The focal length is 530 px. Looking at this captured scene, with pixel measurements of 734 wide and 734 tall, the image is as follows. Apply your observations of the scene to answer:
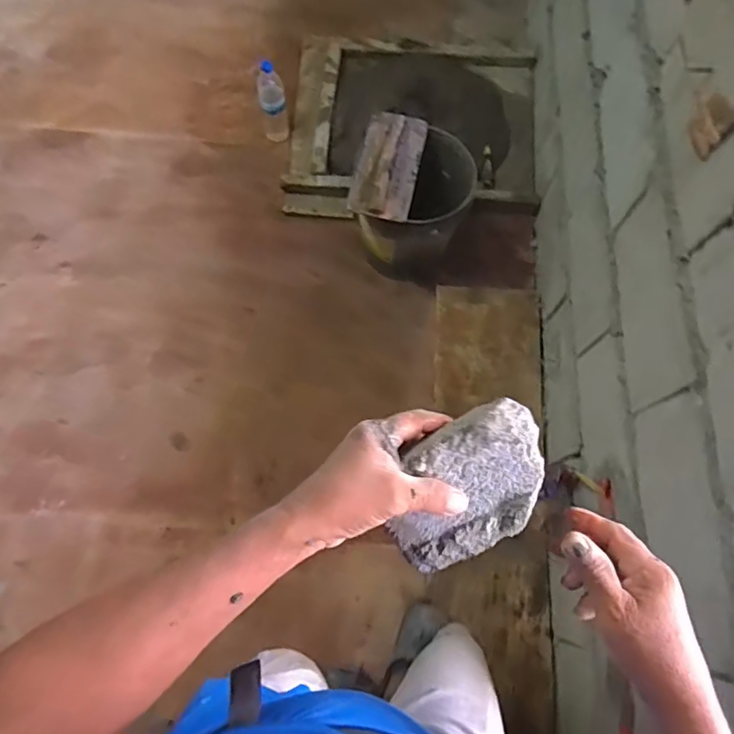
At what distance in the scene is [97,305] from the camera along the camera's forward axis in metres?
1.516

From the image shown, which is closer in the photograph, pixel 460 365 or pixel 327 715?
pixel 327 715

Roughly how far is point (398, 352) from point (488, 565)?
594 millimetres

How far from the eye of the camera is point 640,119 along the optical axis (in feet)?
3.455

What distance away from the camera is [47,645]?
0.328 metres

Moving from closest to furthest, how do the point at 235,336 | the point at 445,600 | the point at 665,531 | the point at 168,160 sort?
the point at 665,531 → the point at 445,600 → the point at 235,336 → the point at 168,160

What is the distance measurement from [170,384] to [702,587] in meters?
1.210

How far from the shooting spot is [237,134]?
5.517 feet

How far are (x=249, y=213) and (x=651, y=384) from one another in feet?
3.974

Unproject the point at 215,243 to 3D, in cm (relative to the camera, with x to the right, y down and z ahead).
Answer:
(-46.1, -37.8, 160.7)

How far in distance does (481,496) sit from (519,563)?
99.3cm

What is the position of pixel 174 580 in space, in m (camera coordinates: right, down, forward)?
(-0.127, 0.141, 0.348)

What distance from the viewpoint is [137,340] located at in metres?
1.561

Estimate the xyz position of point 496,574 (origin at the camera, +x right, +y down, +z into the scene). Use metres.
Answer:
(0.316, 0.503, 1.281)

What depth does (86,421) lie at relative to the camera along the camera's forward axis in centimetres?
135.8

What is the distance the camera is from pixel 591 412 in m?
1.177

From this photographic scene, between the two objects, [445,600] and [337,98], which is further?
[337,98]

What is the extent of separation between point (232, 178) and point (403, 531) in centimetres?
147.4

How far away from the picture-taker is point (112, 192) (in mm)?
1645

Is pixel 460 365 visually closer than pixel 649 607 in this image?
No

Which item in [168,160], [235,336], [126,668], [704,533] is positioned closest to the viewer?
[126,668]

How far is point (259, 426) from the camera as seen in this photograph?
1.395 metres

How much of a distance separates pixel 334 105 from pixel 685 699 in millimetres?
1776
